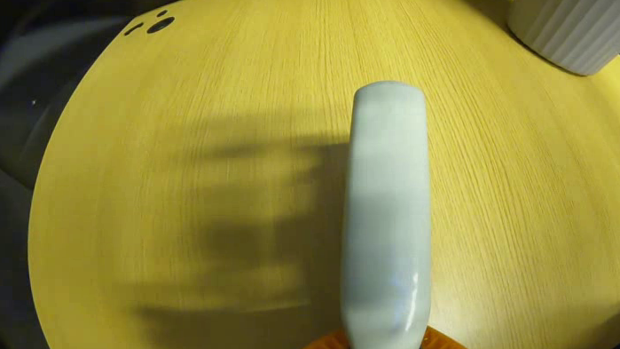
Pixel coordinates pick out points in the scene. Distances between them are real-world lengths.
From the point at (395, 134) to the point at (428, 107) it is 0.133 metres.
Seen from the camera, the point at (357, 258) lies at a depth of 0.089 metres.
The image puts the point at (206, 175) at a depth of 0.208 metres.
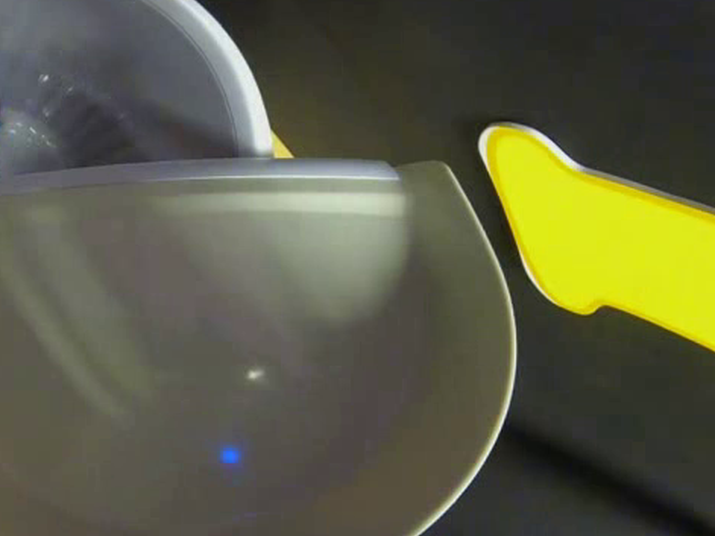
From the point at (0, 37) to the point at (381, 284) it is 0.226 metres.
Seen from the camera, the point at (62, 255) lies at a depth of 0.150 metres.
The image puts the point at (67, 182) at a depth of 0.154 metres.
